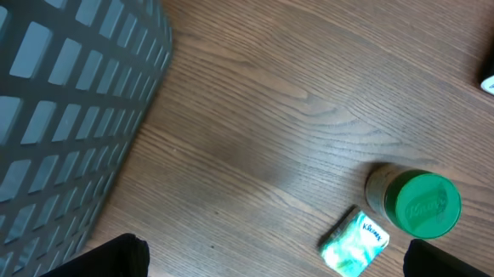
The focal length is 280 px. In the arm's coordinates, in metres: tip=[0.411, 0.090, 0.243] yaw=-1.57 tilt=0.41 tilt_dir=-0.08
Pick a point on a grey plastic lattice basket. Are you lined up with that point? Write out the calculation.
Grey plastic lattice basket: pixel (86, 48)
Where the gripper would land: (264, 170)
Offset right in the image ~ -0.107 m
Offset up in the image ~ 0.091 m
Image right, in the arm's axes = (cos(yaw), sin(yaw)) = (cos(-1.57), sin(-1.57)) = (0.001, -1.000)
Image up, in the arm's axes = (-sin(yaw), cos(yaw)) = (1.000, 0.001)
Move = offset right * image right + offset up * image up = -0.107 * (0.001, -1.000) + 0.091 * (1.000, 0.001) = (0.091, 0.107) m
Target = tip + move = (0.411, 0.090) + (0.091, 0.107) = (0.502, 0.197) m
Distance to move = sqrt(0.091**2 + 0.107**2) = 0.140 m
Lined up (within 0.02 m)? 0.140 >= 0.02, so no
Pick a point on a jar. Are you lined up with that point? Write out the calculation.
Jar: pixel (412, 195)
Where the gripper would land: (264, 170)
Offset right in the image ~ 0.142 m
Offset up in the image ~ -0.012 m
Image right, in the arm's axes = (cos(yaw), sin(yaw)) = (cos(-1.57), sin(-1.57)) = (0.001, -1.000)
Image up, in the arm's axes = (-sin(yaw), cos(yaw)) = (1.000, 0.001)
Move = offset right * image right + offset up * image up = 0.142 * (0.001, -1.000) + (-0.012) * (1.000, 0.001) = (-0.012, -0.142) m
Target = tip + move = (0.411, 0.090) + (-0.012, -0.142) = (0.399, -0.052) m
Distance to move = sqrt((-0.012)**2 + (-0.142)**2) = 0.143 m
Lined up (within 0.02 m)? 0.143 >= 0.02, so no
